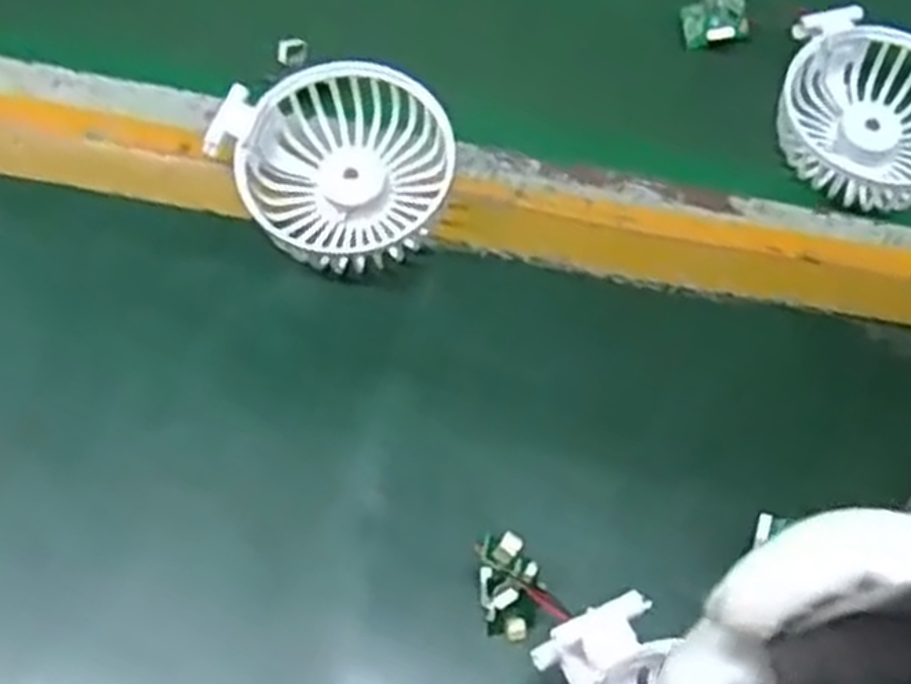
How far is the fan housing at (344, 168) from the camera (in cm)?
47.1
